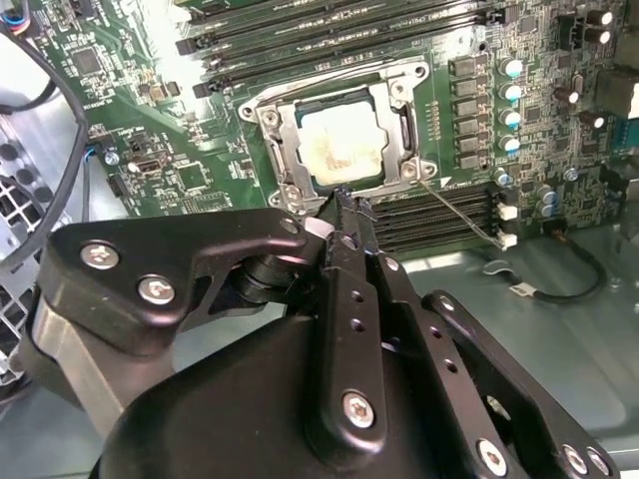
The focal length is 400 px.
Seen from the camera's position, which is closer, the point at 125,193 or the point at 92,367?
the point at 92,367

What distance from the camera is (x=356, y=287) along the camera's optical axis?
96 mm

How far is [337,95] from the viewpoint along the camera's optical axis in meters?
0.21

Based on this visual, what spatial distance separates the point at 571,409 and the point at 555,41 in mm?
174

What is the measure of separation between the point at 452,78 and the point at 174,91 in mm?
147

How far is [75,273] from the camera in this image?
6.4 cm

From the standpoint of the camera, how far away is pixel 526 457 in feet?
0.27

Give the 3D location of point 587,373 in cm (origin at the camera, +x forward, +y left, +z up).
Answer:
(17.9, -12.3, -6.2)

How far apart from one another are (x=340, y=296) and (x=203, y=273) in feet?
0.10

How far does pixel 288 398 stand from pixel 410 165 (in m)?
0.18

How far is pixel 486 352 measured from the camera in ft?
0.33

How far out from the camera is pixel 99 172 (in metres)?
0.25

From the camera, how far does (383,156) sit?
221 mm

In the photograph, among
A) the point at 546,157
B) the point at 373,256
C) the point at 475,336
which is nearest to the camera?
the point at 475,336

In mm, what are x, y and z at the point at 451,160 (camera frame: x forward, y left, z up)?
(229, -78, 45)

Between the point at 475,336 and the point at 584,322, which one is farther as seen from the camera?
the point at 584,322

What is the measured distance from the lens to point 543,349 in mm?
194

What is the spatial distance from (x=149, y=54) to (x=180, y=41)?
20mm

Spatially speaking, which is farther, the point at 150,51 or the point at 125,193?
the point at 125,193

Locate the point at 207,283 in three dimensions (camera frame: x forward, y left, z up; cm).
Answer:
(9.3, 2.6, -1.1)

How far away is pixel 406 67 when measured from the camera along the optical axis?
0.662ft

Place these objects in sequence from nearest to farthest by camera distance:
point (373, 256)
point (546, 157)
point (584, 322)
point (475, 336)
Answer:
point (475, 336) < point (373, 256) < point (584, 322) < point (546, 157)

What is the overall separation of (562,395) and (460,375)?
12.9 centimetres
